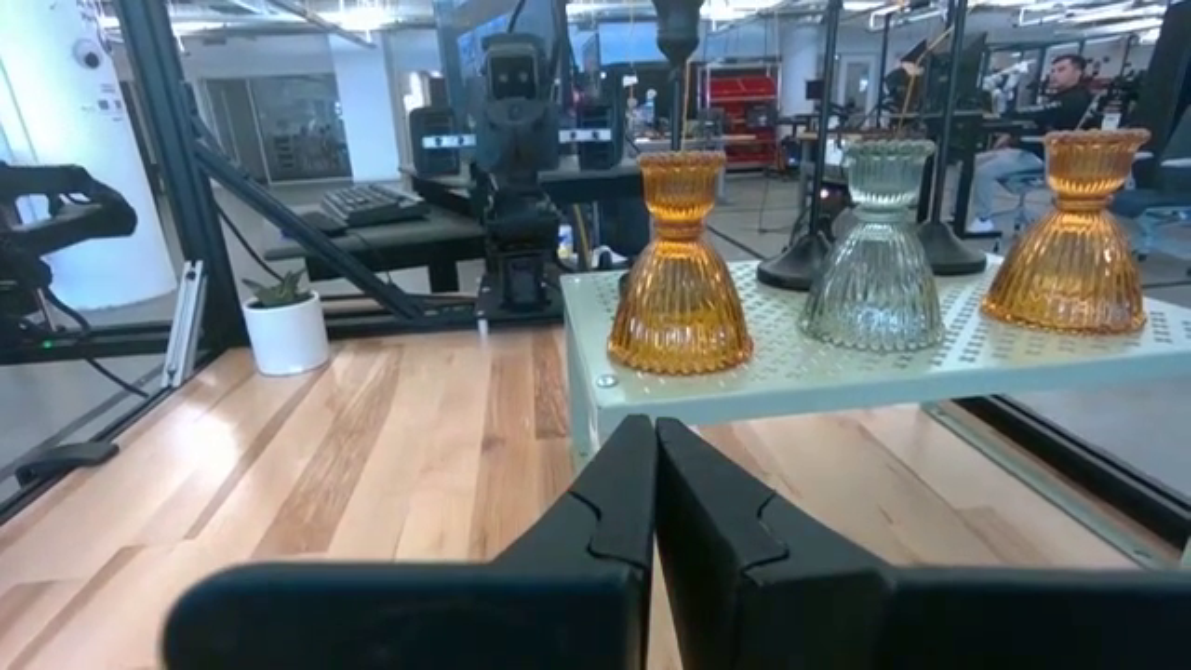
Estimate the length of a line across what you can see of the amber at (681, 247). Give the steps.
Real span ~ 9.4 cm
Opposite edges: (681, 151), (681, 375)
Span in pixels = 375 - 151 = 224 px
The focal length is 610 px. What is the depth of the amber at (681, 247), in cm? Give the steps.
Depth = focal length * real span / span in pixels = 610 * 9.4 / 224 = 25.6 cm
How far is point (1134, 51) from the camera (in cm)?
416.5
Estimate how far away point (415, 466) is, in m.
0.458
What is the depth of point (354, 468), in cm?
45.9
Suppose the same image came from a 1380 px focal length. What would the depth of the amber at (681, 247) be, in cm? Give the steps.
Depth = focal length * real span / span in pixels = 1380 * 9.4 / 224 = 57.9 cm
